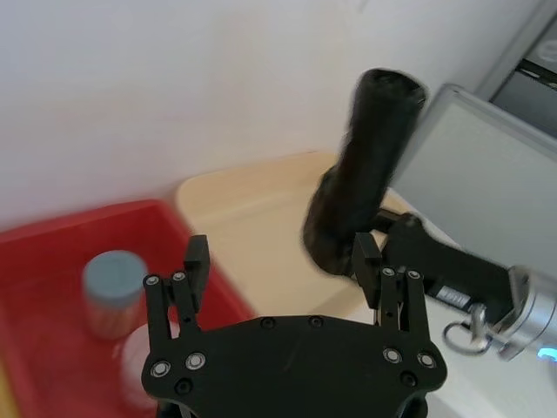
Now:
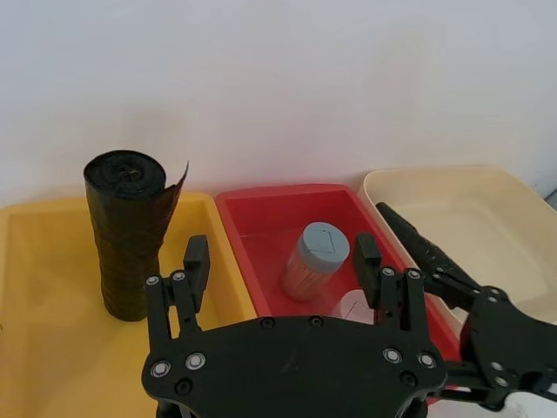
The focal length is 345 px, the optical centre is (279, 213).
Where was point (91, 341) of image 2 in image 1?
out of view
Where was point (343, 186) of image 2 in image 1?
[153, 201]
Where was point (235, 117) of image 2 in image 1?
out of view
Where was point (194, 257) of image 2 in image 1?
on the gripper
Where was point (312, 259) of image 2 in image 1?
[99, 298]
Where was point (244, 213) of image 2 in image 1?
[26, 256]
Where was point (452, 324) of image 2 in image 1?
hidden
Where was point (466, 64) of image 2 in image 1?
[253, 60]
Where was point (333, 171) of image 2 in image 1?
[141, 186]
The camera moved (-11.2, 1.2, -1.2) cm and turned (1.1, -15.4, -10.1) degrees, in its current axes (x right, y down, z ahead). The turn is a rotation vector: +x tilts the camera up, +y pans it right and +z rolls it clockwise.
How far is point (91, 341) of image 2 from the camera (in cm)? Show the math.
Same point in image 1: out of view, so can't triangulate
Depth ~ 29.0 cm
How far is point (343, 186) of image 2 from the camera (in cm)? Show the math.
Same point in image 1: (153, 201)
Lens distortion: small
With the camera's turn undone = (153, 201) rotated by (-1.1, 15.4, 10.1) degrees = (254, 195)
Disparity in x = 254 - 343 = -89 px
Pixels from centre = 254 - 279 = -25 px
Depth = (focal length * move right - pixels from centre * move ahead) / disparity = (345 * (-11.2) - (-25) * (-1.2)) / (-89) = (-3864 - 30) / (-89) = -3894 / (-89) = 43.8 cm
